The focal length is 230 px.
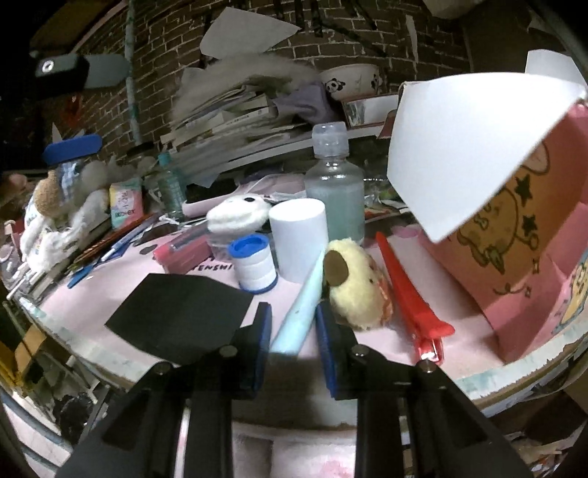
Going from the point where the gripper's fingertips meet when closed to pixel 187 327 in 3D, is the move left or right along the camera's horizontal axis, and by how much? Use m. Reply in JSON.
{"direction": "left", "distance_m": 0.066}

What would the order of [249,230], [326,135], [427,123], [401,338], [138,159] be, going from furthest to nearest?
1. [138,159]
2. [249,230]
3. [326,135]
4. [401,338]
5. [427,123]

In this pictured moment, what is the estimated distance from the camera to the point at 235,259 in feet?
0.48

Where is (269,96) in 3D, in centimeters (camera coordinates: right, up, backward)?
(-5.4, 33.5, -41.0)

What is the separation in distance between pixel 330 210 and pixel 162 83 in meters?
0.83

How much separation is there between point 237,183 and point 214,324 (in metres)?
0.25

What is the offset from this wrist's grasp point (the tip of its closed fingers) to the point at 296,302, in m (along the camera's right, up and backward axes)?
(0.000, 0.006, 0.002)

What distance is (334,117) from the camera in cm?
34.9

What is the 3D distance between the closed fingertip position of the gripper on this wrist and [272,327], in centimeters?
1.8

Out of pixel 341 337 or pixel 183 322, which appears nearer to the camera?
pixel 341 337

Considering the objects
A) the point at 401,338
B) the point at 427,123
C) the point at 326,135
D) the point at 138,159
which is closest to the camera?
the point at 427,123

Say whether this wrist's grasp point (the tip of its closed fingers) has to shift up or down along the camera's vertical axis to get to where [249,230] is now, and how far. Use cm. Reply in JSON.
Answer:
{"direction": "up", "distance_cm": 5.1}

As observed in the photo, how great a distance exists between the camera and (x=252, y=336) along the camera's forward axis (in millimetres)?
90

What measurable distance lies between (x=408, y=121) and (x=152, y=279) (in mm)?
219

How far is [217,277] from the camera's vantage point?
186 millimetres

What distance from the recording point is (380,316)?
114 mm

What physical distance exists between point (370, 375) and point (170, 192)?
38.0 centimetres

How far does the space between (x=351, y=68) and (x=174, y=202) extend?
1.214 feet

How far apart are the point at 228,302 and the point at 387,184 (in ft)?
0.93

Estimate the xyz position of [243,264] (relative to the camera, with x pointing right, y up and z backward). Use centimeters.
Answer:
(-3.4, -1.0, -14.6)

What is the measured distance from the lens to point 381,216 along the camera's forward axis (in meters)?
0.23

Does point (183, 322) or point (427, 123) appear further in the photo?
point (183, 322)

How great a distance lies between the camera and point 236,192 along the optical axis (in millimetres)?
315

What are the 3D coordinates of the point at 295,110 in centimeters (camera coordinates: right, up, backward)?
(0.3, 23.8, -33.5)

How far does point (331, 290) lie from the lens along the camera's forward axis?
121mm

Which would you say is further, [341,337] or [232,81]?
[232,81]

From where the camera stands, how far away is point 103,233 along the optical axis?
323mm
